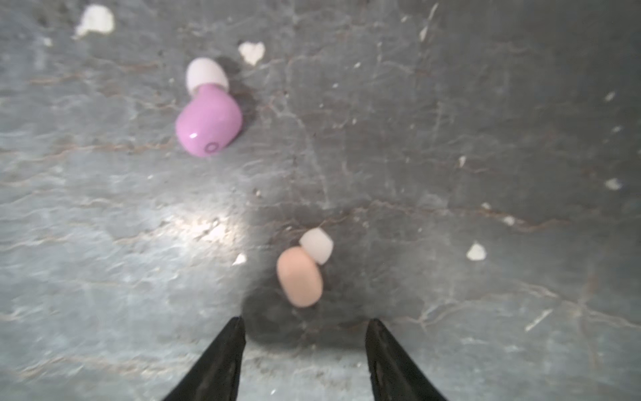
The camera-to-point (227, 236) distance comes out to 9.0cm.
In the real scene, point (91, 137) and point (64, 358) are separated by 9.7cm, point to point.
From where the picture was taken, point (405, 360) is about 7.0cm away.
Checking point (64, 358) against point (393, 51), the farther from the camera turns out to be point (64, 358).
